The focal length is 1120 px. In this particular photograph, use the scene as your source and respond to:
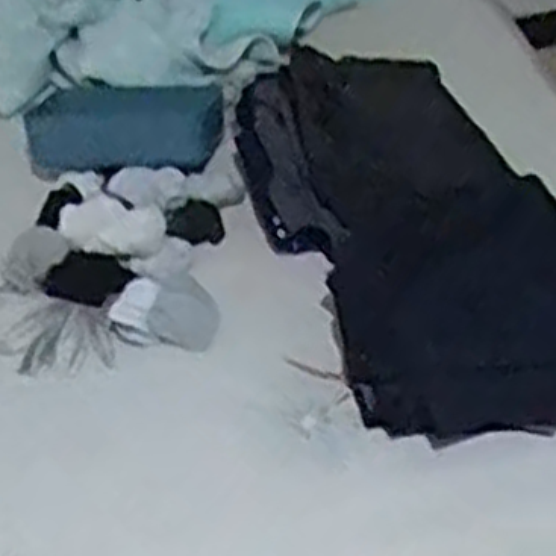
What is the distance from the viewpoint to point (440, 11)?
1.72m

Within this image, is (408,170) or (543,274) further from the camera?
(408,170)

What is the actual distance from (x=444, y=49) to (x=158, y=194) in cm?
56.0

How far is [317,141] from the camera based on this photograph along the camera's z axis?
4.672ft

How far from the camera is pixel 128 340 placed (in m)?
1.32

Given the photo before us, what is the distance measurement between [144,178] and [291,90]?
0.23 m

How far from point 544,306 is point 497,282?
0.216ft

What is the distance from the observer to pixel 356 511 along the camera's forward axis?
3.780ft

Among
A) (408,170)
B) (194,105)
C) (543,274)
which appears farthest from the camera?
(194,105)

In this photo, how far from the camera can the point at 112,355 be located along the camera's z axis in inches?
51.62

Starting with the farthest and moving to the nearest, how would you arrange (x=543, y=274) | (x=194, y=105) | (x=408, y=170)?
(x=194, y=105), (x=408, y=170), (x=543, y=274)

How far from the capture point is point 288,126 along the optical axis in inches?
57.15

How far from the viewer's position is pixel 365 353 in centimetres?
124.5

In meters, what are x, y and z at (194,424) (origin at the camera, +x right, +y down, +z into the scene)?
(-0.091, 0.162, 1.241)

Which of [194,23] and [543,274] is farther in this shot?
[194,23]

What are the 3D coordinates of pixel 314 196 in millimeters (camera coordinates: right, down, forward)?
(45, -101, 1379)

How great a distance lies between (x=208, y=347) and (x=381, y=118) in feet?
1.26

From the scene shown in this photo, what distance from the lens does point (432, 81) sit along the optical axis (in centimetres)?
151.5

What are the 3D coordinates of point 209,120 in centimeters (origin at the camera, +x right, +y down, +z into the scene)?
(-9.3, -21.5, 153.0)

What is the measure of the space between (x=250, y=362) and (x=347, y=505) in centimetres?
21.2

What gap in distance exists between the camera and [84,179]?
146.7 centimetres

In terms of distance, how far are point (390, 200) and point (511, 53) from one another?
1.468 feet
